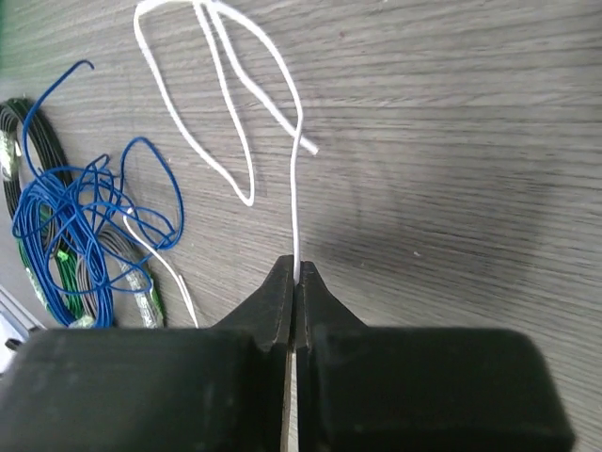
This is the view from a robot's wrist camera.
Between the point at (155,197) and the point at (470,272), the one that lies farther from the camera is the point at (155,197).
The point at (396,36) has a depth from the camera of 11cm.
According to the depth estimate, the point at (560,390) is 11cm from the camera.
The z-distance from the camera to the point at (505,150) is 10cm.
